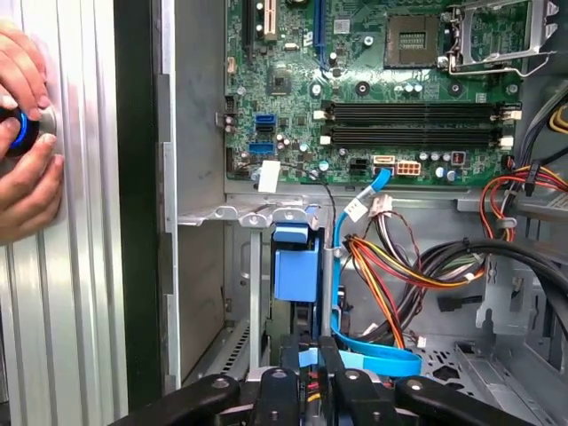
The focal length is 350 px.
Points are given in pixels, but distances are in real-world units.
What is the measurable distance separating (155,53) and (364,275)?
194mm

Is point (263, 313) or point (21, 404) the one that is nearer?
point (263, 313)

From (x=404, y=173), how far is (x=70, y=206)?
335 mm

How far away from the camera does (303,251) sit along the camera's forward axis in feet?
0.583

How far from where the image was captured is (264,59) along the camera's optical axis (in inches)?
11.95

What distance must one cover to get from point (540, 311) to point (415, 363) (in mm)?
186

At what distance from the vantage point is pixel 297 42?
0.979ft

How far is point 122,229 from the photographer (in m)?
0.171

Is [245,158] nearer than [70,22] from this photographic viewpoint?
Yes

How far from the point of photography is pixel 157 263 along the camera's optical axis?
172 millimetres

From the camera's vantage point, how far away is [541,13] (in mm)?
250

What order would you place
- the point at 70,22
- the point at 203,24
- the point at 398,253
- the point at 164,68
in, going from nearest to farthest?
the point at 164,68, the point at 203,24, the point at 398,253, the point at 70,22

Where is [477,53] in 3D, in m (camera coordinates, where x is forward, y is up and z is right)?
(0.278, 0.132, 0.155)

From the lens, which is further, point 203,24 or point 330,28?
point 330,28

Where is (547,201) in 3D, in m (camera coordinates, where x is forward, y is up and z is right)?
(0.247, 0.011, 0.187)

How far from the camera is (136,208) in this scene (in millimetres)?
169

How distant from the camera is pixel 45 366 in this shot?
0.393 metres

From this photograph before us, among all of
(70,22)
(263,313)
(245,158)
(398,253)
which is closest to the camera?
(263,313)

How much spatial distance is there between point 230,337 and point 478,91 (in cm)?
29.1

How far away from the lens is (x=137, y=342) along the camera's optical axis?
177 mm

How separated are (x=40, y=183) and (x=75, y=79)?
110mm

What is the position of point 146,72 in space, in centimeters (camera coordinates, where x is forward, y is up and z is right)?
(16.0, 6.7, -6.3)

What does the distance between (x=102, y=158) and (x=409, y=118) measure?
0.977ft
